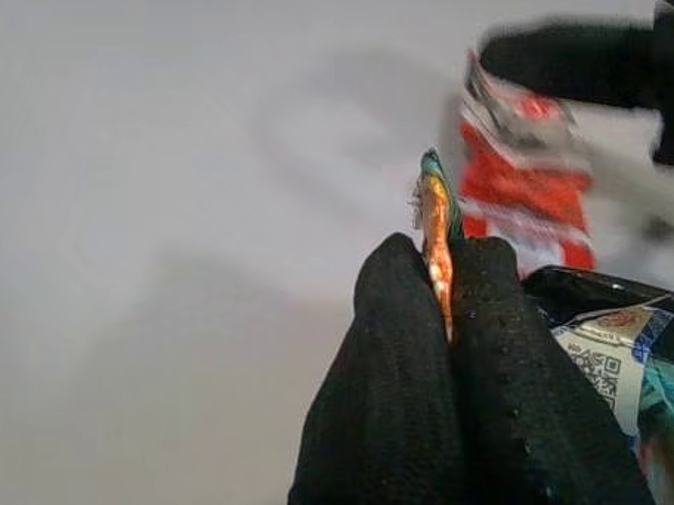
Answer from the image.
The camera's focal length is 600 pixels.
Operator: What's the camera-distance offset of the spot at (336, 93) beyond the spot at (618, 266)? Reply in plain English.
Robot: My estimate is 64 millimetres.
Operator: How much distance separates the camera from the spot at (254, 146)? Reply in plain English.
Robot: About 251 millimetres from the camera.
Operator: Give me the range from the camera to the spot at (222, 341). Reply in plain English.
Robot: The camera is 180 millimetres from the spot at (222, 341).
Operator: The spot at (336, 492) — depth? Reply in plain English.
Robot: About 58 millimetres.
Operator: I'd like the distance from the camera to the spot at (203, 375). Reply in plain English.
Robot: About 172 millimetres.
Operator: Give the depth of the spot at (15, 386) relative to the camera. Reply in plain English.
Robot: 165 millimetres from the camera.
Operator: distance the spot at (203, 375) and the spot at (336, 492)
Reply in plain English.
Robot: They're about 120 millimetres apart.
